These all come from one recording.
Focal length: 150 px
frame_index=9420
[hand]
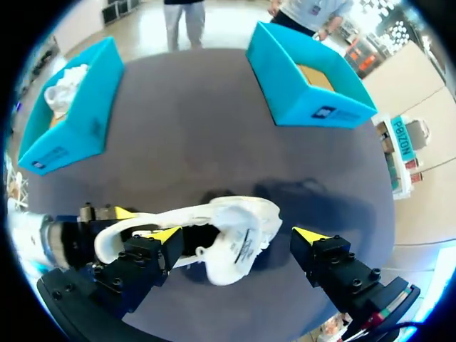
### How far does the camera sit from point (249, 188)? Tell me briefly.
About 28.9 centimeters from the camera.

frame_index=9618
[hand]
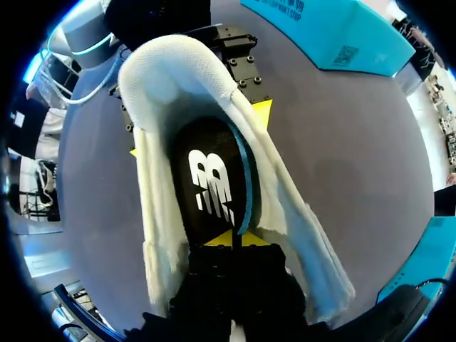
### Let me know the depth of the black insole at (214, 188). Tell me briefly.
10.1 centimeters or so.

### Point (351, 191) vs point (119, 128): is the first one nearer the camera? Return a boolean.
True

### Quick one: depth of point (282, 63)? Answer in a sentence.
Its depth is about 16.5 centimeters.

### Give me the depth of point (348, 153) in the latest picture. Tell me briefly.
Depth: 14.6 centimeters.

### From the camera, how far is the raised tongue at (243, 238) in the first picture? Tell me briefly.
Estimated at 19.6 centimeters.

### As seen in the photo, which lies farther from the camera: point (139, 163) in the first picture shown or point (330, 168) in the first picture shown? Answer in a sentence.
The farther one is point (330, 168) in the first picture shown.

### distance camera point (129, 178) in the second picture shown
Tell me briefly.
Looks like 15.3 centimeters.

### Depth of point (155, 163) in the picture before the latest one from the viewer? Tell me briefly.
Roughly 25.7 centimeters.

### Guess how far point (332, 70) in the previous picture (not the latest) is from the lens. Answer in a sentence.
Point (332, 70) in the previous picture (not the latest) sits about 41.6 centimeters away.

